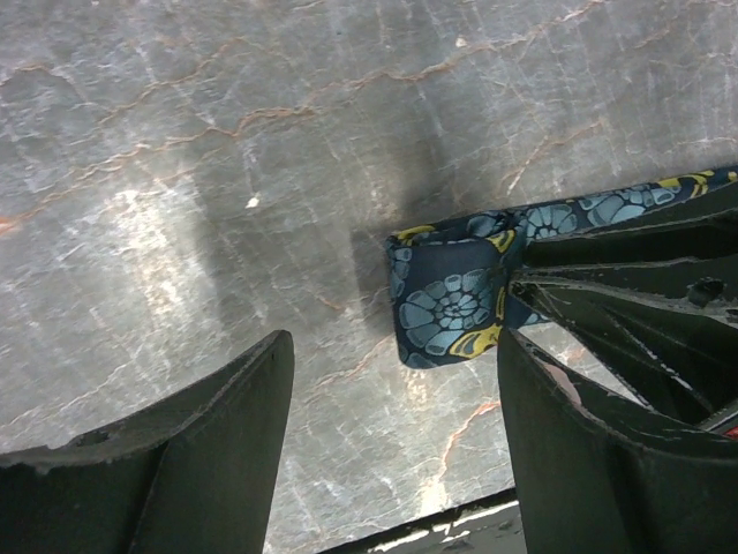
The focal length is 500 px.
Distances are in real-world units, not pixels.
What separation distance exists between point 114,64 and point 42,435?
0.138 metres

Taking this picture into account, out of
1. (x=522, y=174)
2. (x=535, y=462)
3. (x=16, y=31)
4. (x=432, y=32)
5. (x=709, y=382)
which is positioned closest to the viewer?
(x=535, y=462)

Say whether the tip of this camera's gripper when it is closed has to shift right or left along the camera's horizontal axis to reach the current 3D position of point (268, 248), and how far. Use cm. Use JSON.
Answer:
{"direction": "left", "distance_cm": 4.7}

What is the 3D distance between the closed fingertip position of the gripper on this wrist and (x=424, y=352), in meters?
0.037

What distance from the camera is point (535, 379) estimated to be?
4.09 inches

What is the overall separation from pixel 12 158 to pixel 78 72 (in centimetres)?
3.7

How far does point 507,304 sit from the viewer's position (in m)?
0.187

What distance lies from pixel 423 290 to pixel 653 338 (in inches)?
2.98

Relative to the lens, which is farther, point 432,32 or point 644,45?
point 644,45

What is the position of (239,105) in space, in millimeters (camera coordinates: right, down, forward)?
(-48, -63, 187)

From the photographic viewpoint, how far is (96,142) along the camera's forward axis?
0.586 ft

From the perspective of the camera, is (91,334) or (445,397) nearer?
(91,334)

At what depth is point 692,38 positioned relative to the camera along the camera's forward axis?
226 millimetres

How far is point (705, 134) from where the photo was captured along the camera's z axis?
0.238 metres

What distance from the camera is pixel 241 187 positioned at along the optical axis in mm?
192

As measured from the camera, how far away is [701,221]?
0.141 meters

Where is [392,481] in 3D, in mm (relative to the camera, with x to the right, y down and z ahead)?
(11, 95, 231)

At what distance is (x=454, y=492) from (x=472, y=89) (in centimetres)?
18.7

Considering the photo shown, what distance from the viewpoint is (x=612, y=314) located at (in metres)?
0.158

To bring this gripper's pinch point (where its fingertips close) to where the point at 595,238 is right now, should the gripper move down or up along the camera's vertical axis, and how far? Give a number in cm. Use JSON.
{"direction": "up", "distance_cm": 3.3}

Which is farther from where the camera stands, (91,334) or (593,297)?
(91,334)

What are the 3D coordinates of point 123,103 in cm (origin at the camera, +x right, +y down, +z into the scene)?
(-8.5, -6.1, 17.8)

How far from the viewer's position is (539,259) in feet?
0.618

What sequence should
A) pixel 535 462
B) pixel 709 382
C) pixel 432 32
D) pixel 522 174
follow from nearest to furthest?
1. pixel 535 462
2. pixel 709 382
3. pixel 432 32
4. pixel 522 174

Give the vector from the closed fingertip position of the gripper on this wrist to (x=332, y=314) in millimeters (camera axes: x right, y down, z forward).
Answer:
(-22, -3, 61)

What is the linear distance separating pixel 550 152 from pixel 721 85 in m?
0.102

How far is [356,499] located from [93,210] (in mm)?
162
